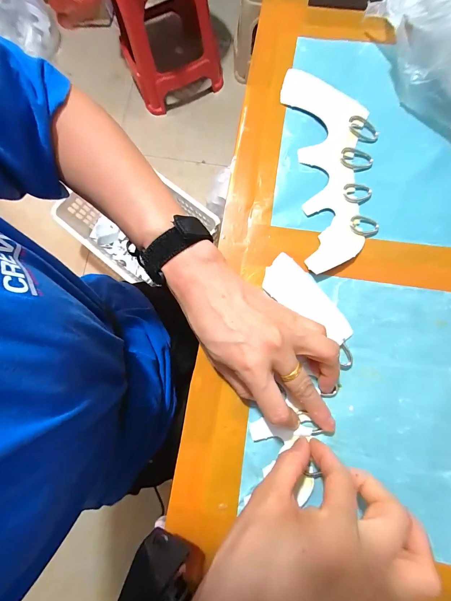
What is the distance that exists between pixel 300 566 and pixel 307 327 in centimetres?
14.3

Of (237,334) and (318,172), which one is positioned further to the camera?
(318,172)

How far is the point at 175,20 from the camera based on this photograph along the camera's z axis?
108.4 centimetres

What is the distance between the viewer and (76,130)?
22.3 centimetres

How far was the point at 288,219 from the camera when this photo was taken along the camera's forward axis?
270mm

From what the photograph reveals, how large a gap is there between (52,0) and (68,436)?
1.806m

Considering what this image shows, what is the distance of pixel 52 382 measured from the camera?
0.628ft

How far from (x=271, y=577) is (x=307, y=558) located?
0.022 metres

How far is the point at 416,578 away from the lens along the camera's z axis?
157mm

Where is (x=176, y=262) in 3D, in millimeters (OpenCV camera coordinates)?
(-39, -30, 220)

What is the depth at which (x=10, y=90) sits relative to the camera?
0.190 m

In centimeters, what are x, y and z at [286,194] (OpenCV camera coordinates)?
(6.1, -10.6, 27.4)

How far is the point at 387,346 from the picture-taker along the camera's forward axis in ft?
0.815

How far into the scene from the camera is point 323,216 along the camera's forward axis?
267mm

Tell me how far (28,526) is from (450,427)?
322mm

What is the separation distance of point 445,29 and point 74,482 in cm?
48.7

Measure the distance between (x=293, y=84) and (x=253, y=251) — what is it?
0.185 m

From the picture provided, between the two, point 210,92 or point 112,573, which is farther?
point 210,92

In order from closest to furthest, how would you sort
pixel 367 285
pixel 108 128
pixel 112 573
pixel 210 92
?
pixel 108 128
pixel 367 285
pixel 112 573
pixel 210 92

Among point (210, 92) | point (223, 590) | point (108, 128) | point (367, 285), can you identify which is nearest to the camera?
point (223, 590)

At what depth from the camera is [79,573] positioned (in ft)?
2.871

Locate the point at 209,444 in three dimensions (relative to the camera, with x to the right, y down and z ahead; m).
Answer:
(-0.014, 0.127, 0.241)
